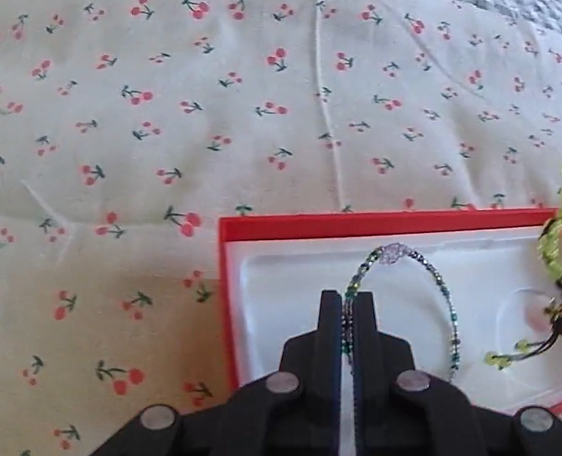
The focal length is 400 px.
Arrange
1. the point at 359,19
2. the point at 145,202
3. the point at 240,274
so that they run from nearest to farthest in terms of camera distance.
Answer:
the point at 240,274
the point at 145,202
the point at 359,19

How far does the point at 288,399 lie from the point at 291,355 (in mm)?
20

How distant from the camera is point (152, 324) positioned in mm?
156

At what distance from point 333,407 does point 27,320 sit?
0.142m

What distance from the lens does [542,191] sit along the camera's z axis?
0.731ft

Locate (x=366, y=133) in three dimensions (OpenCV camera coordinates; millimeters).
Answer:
(49, -55, 224)

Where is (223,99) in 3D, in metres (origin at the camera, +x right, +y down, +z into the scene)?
(-0.034, -0.073, 0.220)

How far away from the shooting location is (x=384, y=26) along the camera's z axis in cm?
24.6

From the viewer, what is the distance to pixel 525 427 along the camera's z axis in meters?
0.058

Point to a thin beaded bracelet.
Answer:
(442, 295)

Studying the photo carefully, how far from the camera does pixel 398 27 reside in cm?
24.9

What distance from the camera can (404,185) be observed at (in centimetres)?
21.2

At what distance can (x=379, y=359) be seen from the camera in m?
0.088

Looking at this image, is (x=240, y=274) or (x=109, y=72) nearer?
(x=240, y=274)

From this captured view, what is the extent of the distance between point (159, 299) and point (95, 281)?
30mm

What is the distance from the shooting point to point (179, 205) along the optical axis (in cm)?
18.2

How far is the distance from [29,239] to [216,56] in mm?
150

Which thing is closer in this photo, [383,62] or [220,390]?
[220,390]
